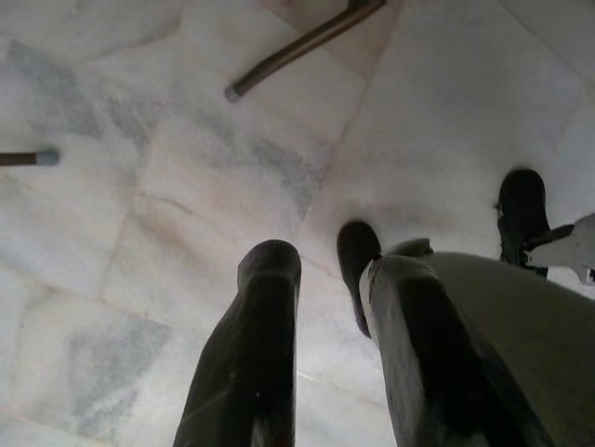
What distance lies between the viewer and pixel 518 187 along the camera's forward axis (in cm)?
58.1

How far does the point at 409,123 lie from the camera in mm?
593

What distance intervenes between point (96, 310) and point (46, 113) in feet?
1.089

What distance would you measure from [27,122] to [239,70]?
0.354 metres

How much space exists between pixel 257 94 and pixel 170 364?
1.541ft

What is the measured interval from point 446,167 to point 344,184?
0.163m

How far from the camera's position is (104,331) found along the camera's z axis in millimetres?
639

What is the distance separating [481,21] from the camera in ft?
1.892

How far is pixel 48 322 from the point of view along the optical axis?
0.639m

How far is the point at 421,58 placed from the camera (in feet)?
1.911

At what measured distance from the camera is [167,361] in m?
0.640

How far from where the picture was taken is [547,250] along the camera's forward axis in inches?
19.83

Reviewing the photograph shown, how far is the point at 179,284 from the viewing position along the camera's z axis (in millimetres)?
629

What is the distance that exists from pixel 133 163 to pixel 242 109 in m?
0.198

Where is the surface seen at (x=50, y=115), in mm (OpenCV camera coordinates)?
(-403, -173, 606)

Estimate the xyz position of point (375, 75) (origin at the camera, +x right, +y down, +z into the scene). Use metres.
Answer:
(0.115, -0.227, 0.587)

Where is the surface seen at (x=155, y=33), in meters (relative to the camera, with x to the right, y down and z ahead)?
(-0.227, -0.295, 0.590)

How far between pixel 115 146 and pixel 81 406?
450 mm
